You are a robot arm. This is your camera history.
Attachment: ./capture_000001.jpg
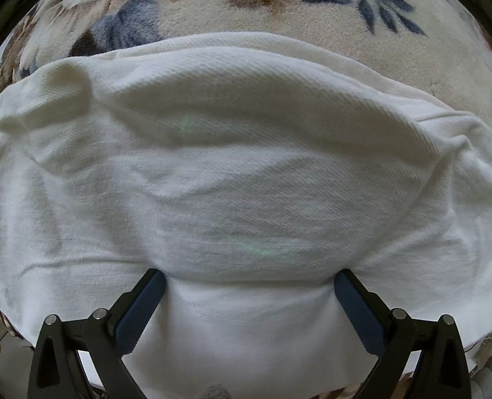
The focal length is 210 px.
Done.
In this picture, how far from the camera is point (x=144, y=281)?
Around 0.091 m.
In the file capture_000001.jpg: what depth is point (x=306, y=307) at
Roughly 0.106 m.
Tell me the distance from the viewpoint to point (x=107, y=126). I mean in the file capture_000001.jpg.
0.085 m or so.
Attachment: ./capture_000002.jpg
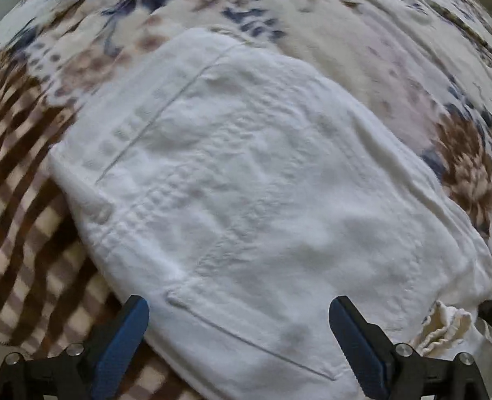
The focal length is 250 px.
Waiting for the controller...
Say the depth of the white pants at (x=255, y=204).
Its depth is about 0.143 m.
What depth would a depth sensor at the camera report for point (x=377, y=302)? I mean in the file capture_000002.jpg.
0.147 m.
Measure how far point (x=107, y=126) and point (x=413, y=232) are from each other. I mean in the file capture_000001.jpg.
0.184 m or so.
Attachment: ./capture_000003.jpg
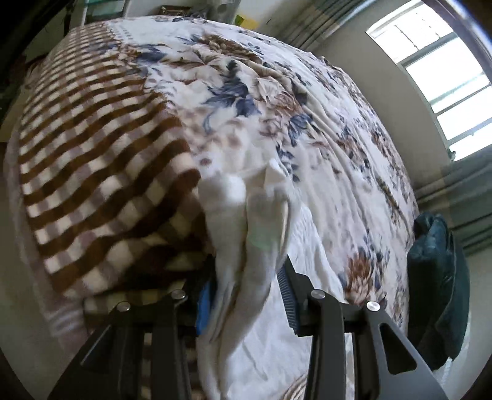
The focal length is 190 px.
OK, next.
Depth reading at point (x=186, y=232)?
It's roughly 0.128 m from the lens.
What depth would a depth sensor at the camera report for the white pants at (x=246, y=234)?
The white pants at (x=246, y=234) sits about 0.096 m away.
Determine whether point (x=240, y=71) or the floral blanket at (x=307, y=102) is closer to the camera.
point (x=240, y=71)
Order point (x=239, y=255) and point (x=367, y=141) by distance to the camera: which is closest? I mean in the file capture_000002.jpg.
Point (x=239, y=255), it seems.
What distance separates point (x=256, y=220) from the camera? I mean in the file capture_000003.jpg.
Looks like 0.093 m.
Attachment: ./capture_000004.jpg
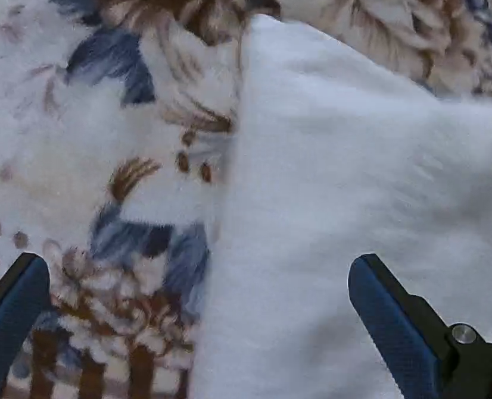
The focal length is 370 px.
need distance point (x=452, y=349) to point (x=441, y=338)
Around 0.005 m, point to point.
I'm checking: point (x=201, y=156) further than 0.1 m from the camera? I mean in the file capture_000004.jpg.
Yes
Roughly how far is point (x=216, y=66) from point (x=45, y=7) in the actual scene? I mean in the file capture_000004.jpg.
About 0.125 m.
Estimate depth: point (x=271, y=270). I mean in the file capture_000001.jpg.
0.097 m from the camera.
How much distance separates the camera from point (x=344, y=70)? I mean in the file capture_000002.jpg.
It's about 0.228 m away.
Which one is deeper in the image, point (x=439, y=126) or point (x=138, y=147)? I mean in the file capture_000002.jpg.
Probably point (x=439, y=126).
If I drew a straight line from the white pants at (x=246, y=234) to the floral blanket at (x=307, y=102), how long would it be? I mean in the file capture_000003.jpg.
Around 0.426 m, point to point.
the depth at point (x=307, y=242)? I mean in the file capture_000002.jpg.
The camera is 0.142 m from point (x=307, y=242).
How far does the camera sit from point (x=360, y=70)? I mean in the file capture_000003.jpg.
Maybe 1.125 m.
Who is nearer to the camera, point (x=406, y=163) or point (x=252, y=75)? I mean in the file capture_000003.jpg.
The nearer one is point (x=252, y=75).
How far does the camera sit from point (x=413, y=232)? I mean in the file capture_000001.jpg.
The depth is 0.092 m.
